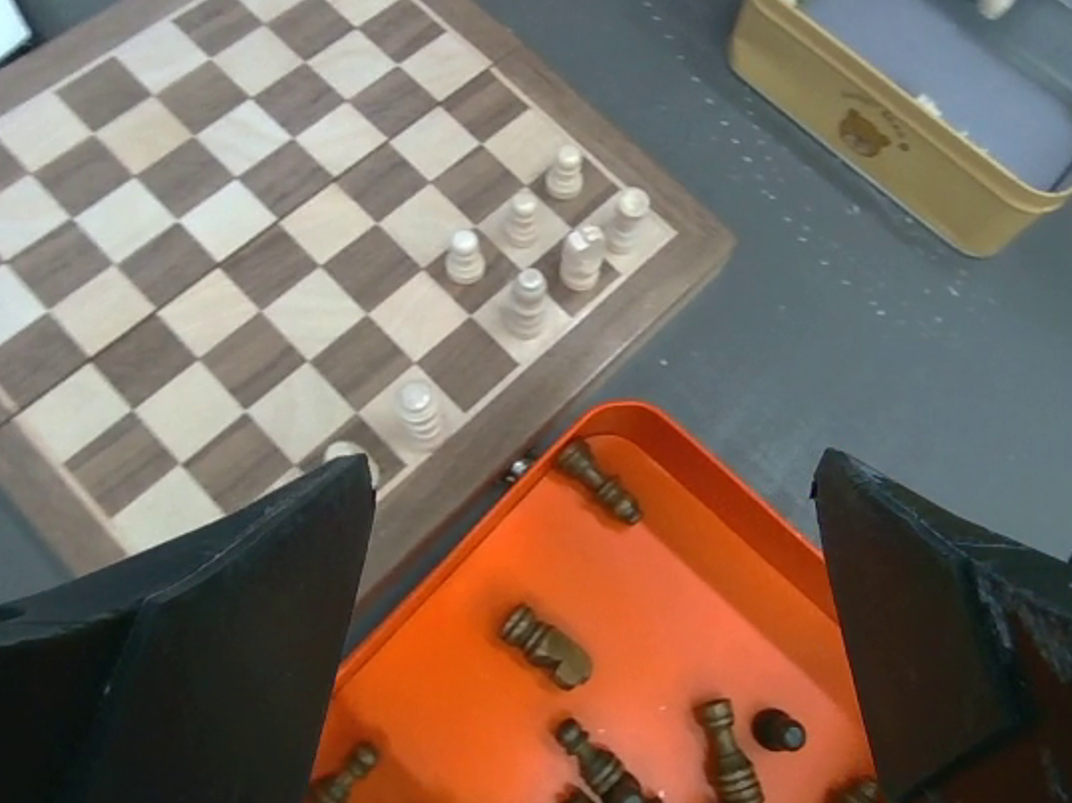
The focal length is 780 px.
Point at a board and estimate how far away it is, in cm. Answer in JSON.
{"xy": [205, 199], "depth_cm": 33.1}
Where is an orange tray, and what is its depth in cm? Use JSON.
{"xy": [697, 603], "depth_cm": 31.9}
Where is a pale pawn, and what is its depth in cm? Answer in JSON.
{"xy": [563, 183], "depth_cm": 34.1}
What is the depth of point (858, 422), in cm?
35.5
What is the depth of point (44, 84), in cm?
34.3
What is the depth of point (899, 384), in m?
0.36
